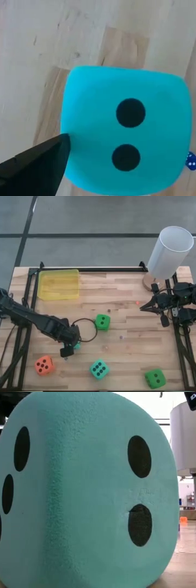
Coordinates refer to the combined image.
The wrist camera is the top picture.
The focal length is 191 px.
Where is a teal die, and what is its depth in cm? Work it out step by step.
Pixel: (127, 138)
Edge pixels: (60, 127), (190, 137)
Apparent size = √((190 - 60)² + (137 - 127)²) = 130 px
Physical size ≈ 7.5 cm
Distance = focal length × physical size / apparent size = 191 × 7.5 / 130 = 11.0 cm
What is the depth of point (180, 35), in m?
0.18
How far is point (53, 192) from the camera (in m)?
0.09
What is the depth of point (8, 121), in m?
0.18
